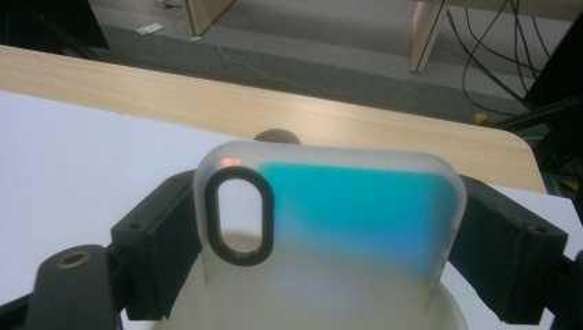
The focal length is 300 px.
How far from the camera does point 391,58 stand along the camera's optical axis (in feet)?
5.288

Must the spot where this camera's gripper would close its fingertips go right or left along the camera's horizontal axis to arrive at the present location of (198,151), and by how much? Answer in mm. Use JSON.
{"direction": "left", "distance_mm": 91}

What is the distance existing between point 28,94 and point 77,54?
3.882ft

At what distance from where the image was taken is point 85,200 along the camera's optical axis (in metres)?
0.232

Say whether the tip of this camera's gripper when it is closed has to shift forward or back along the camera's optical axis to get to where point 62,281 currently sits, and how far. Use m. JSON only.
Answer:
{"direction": "back", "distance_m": 0.057}

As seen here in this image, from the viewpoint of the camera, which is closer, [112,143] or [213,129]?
[112,143]

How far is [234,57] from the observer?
1550 mm

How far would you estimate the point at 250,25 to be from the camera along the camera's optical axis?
1.774 meters

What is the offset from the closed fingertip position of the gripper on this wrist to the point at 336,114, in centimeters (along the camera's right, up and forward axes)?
(3.9, 6.1, 20.9)

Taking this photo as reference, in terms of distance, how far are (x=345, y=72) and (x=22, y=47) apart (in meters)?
1.385

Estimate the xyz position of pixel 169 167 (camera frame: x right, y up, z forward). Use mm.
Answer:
(-103, -1, 254)

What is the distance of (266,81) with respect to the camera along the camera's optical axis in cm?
142.9

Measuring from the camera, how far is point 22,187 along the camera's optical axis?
238 mm

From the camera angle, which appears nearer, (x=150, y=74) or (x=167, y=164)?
(x=167, y=164)

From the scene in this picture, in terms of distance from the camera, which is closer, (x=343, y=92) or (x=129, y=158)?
(x=129, y=158)

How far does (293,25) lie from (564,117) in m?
1.392

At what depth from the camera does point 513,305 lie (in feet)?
0.233

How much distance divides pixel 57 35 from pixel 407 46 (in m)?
1.697

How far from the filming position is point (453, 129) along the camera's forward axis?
0.308 m

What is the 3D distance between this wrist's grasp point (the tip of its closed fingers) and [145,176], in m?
0.188

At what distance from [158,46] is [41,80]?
4.635 feet

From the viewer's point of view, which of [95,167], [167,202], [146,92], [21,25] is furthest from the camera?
[21,25]

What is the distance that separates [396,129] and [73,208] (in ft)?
0.968

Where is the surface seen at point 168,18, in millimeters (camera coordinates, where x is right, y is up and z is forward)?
(-740, 885, 1787)

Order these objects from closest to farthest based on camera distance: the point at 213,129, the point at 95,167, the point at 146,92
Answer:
the point at 95,167 < the point at 213,129 < the point at 146,92

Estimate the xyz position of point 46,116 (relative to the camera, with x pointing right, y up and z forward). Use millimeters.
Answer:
(-240, 48, 290)

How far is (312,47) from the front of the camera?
5.414 feet
